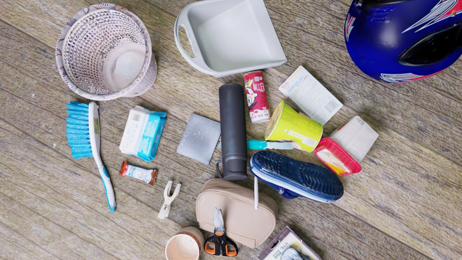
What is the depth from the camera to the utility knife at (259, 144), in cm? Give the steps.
Edge pixels: (218, 144), (292, 144)
Actual size across the view ≈ 19.1 cm
Size in pixels = 292 − 218 = 74 px
Focal length ≈ 330 px
Distance from the camera = focal length × actual size ÷ size in pixels = 330 × 19.1 ÷ 74 = 85.2 cm
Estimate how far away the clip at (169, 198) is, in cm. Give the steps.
Edge pixels: (172, 181), (160, 218)
Actual size across the view ≈ 10.6 cm
Size in pixels = √((172 − 160)² + (218 − 181)²) = 39 px
Distance from the camera = focal length × actual size ÷ size in pixels = 330 × 10.6 ÷ 39 = 89.7 cm
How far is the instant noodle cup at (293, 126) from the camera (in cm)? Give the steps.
Edge pixels: (270, 118), (318, 142)
Actual size across the view ≈ 13.9 cm
Size in pixels = √((318 − 270)² + (142 − 118)²) = 54 px
Distance from the camera = focal length × actual size ÷ size in pixels = 330 × 13.9 ÷ 54 = 84.9 cm
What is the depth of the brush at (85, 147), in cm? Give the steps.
Edge pixels: (91, 101), (112, 212)
Actual size across the view ≈ 30.9 cm
Size in pixels = √((112 − 91)² + (212 − 101)²) = 113 px
Distance from the camera = focal length × actual size ÷ size in pixels = 330 × 30.9 ÷ 113 = 90.2 cm
